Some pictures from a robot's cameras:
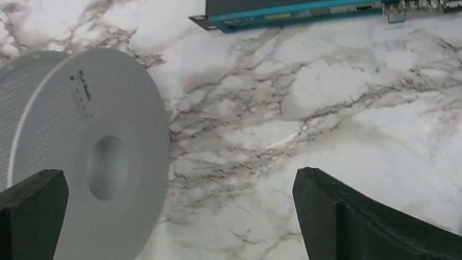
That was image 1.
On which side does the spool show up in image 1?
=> Left.
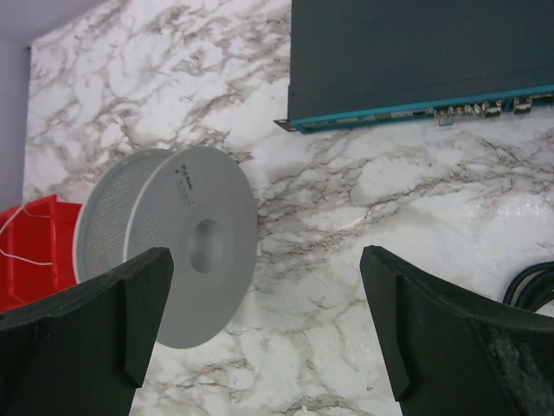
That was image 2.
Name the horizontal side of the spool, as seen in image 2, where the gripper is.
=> Right.
